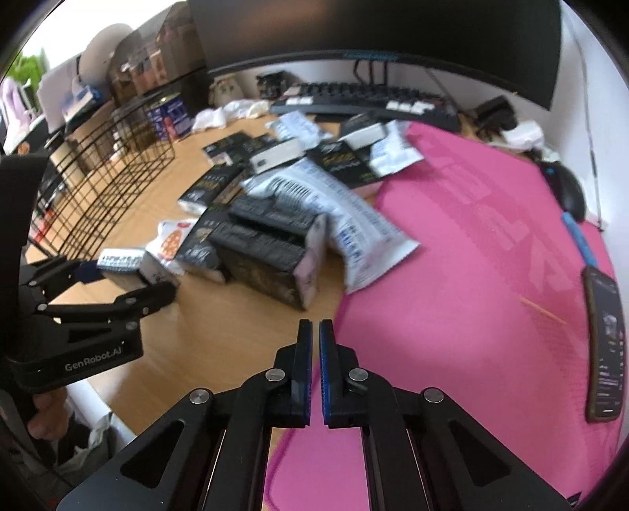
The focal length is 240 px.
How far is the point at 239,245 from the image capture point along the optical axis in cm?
12.8

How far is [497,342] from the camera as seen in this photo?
0.381ft

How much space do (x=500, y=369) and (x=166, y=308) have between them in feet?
0.780

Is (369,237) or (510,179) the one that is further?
(510,179)

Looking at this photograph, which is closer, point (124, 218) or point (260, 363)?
point (260, 363)

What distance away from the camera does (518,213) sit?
0.568 feet

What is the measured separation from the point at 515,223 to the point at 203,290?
27.6cm

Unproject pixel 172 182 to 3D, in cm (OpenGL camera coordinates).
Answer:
(-18.6, 10.7, -26.8)

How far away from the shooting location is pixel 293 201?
14.6 cm

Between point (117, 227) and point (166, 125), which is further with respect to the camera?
point (166, 125)

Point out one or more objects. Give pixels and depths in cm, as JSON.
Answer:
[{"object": "stacked black boxes", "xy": [267, 251], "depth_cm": 12.3}]

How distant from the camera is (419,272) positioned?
0.153 m

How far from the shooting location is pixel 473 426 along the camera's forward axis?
4.6 centimetres

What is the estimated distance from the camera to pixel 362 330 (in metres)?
0.136

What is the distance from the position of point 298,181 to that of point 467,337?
0.145 m

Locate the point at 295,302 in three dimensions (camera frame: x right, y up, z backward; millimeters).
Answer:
(-11, -23, -142)

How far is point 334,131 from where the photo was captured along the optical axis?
286mm

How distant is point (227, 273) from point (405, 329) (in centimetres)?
12.4
